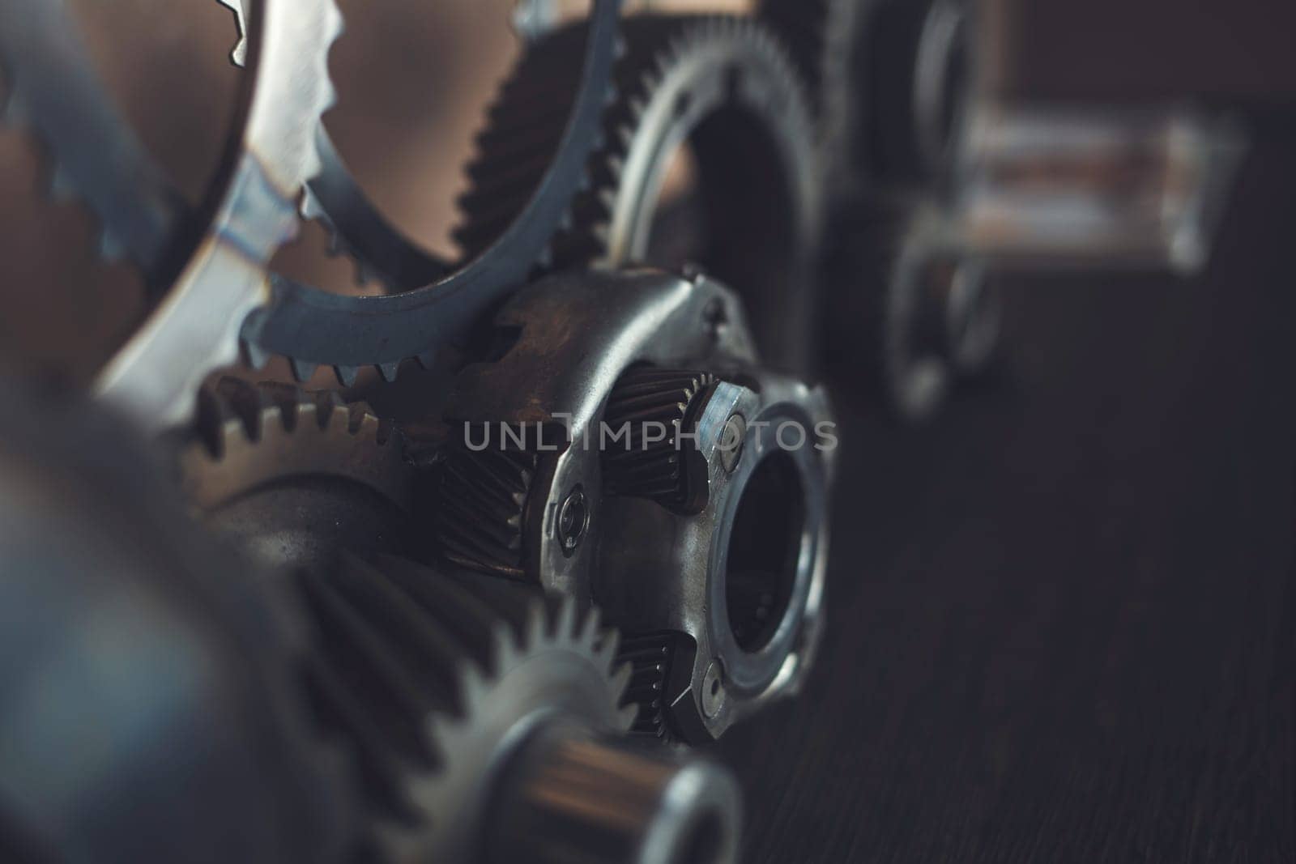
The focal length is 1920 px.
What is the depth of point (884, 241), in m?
0.616
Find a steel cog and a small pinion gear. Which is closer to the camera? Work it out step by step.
Steel cog: pixel (717, 123), depth ≈ 53.8 cm
Small pinion gear: pixel (652, 433), depth ≈ 38.9 cm
Comparison: 38.9 < 53.8
Closer to the camera: small pinion gear
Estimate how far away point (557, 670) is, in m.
0.342
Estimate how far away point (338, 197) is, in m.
0.403
